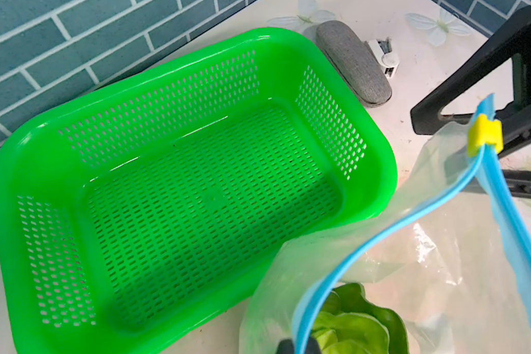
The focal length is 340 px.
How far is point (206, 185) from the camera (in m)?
0.435
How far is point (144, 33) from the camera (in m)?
0.491
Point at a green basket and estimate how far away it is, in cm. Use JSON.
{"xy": [153, 188], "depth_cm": 43.1}
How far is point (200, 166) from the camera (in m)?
0.446
